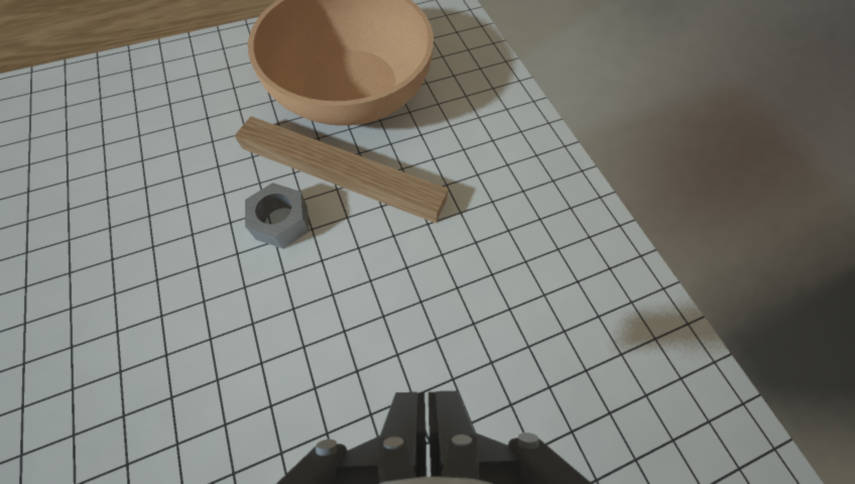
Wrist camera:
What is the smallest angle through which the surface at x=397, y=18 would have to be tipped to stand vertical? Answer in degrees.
19 degrees
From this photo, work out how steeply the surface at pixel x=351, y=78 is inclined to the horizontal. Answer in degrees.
0 degrees
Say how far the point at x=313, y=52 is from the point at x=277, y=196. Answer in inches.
5 inches
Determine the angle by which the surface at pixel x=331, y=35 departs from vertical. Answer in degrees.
50 degrees
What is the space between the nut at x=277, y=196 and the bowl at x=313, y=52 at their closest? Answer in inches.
2 inches
